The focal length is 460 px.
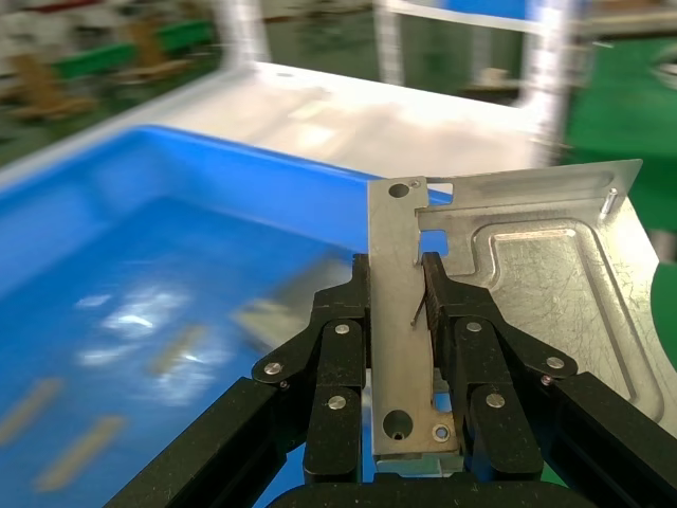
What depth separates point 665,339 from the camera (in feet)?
1.978

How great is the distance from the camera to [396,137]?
2.118 ft

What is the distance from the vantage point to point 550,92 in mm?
588

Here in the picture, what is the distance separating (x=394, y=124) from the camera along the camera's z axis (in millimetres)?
671

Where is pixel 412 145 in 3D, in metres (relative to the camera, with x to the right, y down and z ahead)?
(0.100, -0.147, 0.621)

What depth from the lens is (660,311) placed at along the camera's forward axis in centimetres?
64.3

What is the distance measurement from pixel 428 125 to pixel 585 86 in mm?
1224

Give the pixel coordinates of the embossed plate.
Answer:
(561, 296)

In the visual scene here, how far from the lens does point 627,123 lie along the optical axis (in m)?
1.282

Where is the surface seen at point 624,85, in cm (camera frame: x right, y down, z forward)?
(96.8, -57.2, 149.9)

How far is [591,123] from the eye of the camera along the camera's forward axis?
1.305m

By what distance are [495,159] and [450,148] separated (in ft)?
0.205

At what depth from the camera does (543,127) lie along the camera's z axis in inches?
22.94
